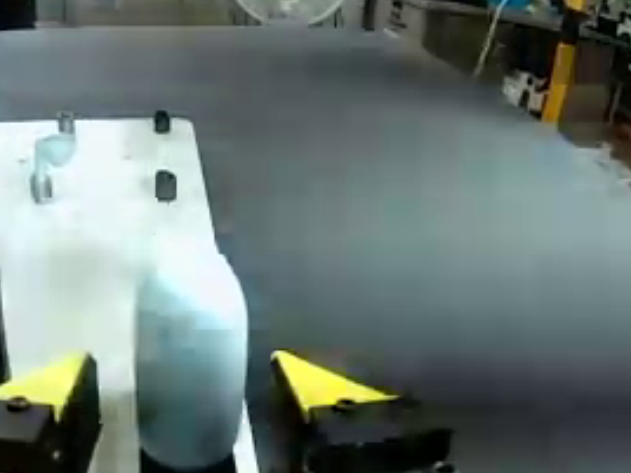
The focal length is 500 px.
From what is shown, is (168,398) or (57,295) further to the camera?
(57,295)

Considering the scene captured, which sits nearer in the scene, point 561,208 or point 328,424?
point 328,424

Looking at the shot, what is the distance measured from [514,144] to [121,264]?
316 mm

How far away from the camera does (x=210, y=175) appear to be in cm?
26.1

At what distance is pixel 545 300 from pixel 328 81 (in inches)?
12.00

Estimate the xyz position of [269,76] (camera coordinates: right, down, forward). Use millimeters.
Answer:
(-39, -145, 433)

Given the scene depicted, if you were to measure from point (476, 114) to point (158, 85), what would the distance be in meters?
0.281

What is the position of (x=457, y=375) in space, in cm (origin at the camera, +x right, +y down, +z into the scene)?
(5.3, 5.0, 17.0)

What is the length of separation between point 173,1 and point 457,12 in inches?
52.45

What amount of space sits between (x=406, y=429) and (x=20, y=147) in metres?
0.262

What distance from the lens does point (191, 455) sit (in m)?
0.093

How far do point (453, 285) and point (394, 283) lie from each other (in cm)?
2.8

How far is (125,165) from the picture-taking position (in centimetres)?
24.6

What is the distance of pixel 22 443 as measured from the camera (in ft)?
0.207

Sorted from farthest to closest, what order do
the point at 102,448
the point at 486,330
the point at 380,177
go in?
1. the point at 380,177
2. the point at 486,330
3. the point at 102,448

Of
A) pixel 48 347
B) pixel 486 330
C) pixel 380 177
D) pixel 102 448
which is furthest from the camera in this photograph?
pixel 380 177

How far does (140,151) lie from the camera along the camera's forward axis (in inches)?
10.36

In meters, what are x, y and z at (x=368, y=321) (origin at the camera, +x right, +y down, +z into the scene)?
(0.021, 0.032, 0.187)

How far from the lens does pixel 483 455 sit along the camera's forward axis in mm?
142

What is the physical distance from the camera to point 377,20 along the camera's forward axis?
5.737 feet

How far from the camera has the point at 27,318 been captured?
14.7cm

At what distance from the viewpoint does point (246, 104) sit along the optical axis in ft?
1.188

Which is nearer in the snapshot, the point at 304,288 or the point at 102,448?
the point at 102,448
